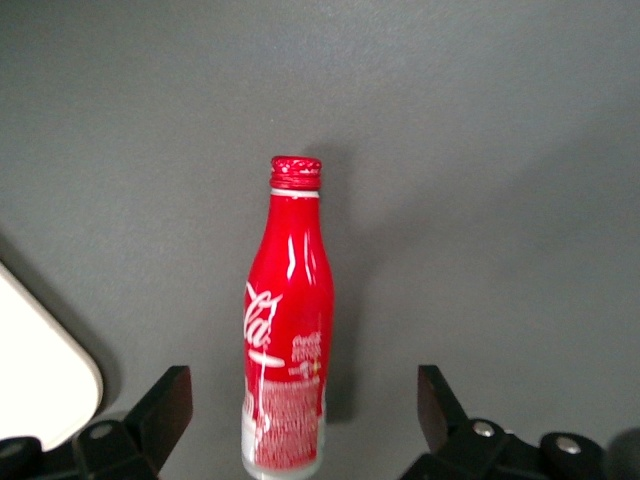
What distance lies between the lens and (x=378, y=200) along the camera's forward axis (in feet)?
0.769

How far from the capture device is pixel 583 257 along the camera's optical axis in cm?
23.6

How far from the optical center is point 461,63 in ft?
0.725

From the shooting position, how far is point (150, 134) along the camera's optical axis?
232 millimetres

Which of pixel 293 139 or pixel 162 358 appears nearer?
pixel 293 139

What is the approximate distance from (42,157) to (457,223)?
0.851 ft

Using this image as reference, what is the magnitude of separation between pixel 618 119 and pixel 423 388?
8.20 inches

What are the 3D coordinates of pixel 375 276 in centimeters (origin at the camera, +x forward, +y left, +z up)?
(24.2, -3.2, -2.3)

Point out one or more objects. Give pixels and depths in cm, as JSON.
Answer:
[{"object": "tray", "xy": [41, 372], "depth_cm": 25.3}, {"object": "bottle", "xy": [288, 335], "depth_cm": 18.1}]

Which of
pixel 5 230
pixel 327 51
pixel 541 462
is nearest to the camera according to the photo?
pixel 541 462

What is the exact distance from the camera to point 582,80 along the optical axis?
0.723 feet

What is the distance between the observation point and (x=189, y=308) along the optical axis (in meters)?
0.249

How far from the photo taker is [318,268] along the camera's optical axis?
0.628ft

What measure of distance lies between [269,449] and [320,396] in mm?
36

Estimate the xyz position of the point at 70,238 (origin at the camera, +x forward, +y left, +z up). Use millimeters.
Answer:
(244, 162, 1)

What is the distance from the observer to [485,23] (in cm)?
21.7

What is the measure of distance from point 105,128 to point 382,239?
18.2 centimetres

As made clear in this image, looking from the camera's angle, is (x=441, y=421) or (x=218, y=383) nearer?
(x=441, y=421)
